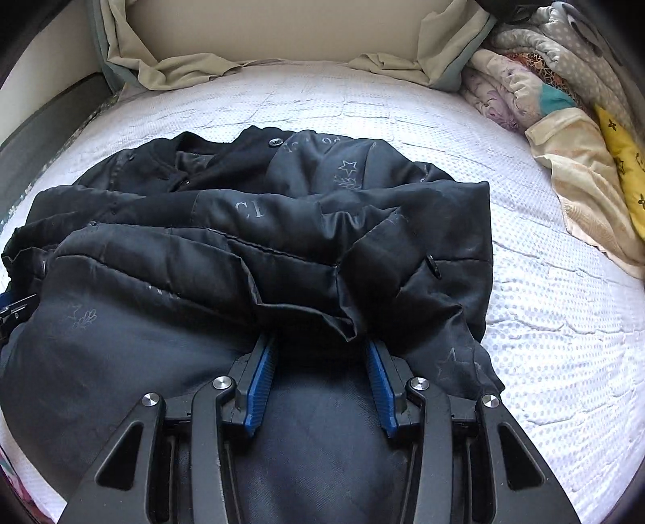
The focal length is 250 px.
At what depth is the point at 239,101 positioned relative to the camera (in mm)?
359

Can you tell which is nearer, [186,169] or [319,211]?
[319,211]

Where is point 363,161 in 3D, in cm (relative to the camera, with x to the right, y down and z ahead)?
(3.3, -8.4, 16.8)

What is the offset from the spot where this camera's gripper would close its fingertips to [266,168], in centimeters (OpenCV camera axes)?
(-4.5, -12.6, 6.1)

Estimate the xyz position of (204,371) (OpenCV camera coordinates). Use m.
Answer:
(-0.053, 0.045, 0.102)

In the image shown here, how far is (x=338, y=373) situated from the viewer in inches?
4.32

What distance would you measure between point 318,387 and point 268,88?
1.750ft

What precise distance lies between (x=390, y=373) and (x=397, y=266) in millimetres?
44

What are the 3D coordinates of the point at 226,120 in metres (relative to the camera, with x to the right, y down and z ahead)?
(-0.141, -0.238, 0.310)

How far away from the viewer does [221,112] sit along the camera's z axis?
0.333 meters

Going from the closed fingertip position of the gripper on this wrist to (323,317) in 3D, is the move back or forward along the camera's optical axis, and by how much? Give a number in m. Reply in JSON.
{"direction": "back", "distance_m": 0.025}

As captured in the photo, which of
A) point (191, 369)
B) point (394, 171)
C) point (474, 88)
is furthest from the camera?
point (474, 88)

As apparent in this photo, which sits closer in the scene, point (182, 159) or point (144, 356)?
point (144, 356)

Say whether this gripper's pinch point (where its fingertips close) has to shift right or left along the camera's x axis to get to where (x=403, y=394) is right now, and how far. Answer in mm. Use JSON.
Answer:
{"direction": "right", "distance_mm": 27}

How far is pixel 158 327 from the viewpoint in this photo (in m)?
0.113

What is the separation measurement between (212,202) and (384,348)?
123mm

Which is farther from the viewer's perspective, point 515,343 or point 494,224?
point 494,224

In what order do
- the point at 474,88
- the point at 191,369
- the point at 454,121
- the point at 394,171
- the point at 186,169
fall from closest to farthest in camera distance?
the point at 191,369
the point at 394,171
the point at 186,169
the point at 454,121
the point at 474,88

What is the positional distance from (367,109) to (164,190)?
0.311 meters

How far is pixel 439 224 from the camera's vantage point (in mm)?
118

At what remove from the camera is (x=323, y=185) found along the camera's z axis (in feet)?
0.541

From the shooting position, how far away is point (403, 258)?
0.339 ft

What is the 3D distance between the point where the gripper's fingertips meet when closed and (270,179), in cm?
12.7

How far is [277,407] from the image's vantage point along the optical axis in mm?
95

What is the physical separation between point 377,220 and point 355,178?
6.3 cm

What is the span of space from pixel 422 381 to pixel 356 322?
3.9 centimetres

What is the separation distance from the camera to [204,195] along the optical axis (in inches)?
5.53
